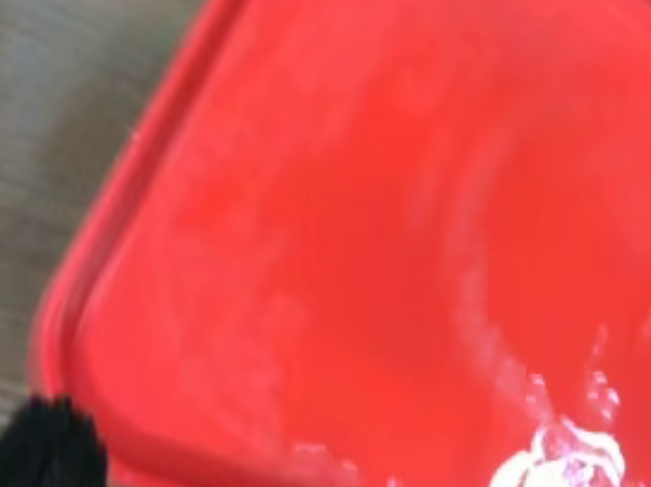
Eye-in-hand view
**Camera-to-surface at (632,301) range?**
Approximately 35.4 centimeters.

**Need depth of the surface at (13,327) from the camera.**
Approximately 25.1 centimeters.

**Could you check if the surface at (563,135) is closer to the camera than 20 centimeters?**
No.

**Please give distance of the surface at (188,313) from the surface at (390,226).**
Approximately 8.1 centimeters.

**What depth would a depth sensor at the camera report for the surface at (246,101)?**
Approximately 28.1 centimeters.

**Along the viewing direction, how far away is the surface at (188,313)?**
Approximately 26.9 centimeters.

